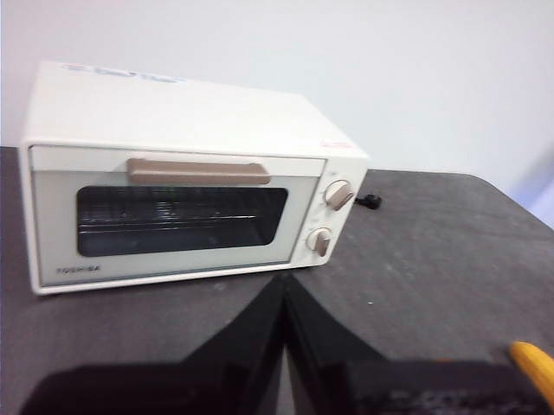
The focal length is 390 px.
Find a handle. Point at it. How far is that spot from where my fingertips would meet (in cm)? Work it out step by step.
Where the fingertips would meet: at (287, 302), depth ≈ 12.3 cm
Handle: at (143, 170), depth ≈ 34.3 cm
Ahead = object depth − fingertip depth = 34.3 − 12.3 = 22.0 cm
Right of the fingertips ≈ -12.4 cm
Down from the fingertips ≈ -6.2 cm
Straight-line distance = √(ahead² + right² + down²) = √(22.0² + (-12.4)² + (-6.2)²) = 26.0 cm
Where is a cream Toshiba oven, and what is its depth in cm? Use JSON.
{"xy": [158, 179], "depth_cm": 35.3}
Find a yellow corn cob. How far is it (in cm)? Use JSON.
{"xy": [535, 363], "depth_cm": 50.8}
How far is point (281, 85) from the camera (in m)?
0.77
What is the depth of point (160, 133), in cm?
38.3
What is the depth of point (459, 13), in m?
0.81
